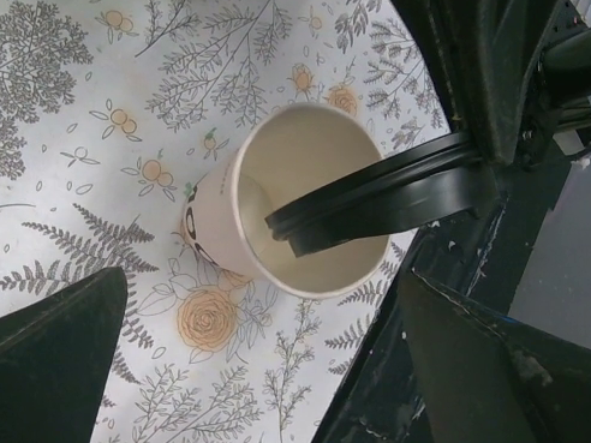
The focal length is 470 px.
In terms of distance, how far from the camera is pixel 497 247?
44.3cm

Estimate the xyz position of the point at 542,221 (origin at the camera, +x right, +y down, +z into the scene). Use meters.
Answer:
(0.245, 0.000, 0.482)

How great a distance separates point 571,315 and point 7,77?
1.761ft

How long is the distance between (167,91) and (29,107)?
0.08m

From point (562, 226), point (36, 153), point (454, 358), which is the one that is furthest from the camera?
point (562, 226)

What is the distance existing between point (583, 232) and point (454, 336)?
492mm

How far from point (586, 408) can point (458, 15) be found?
102mm

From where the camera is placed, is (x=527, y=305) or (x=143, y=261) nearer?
(x=143, y=261)

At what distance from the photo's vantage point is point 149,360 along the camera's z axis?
273 millimetres

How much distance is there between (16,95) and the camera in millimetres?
247

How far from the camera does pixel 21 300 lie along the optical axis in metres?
0.24

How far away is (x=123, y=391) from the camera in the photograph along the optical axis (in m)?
0.26

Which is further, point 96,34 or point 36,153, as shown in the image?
point 96,34

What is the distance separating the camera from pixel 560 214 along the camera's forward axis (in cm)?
50.2

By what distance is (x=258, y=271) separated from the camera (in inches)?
7.88

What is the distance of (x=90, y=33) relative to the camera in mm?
271

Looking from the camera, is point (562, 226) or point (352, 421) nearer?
point (352, 421)

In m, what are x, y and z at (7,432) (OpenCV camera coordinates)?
(-0.051, 0.038, 0.080)

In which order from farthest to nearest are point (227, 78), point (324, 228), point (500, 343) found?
point (227, 78) > point (324, 228) > point (500, 343)

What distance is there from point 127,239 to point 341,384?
186 millimetres

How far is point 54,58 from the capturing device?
10.20 inches

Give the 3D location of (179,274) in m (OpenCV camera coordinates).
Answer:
(-0.072, 0.033, 0.287)
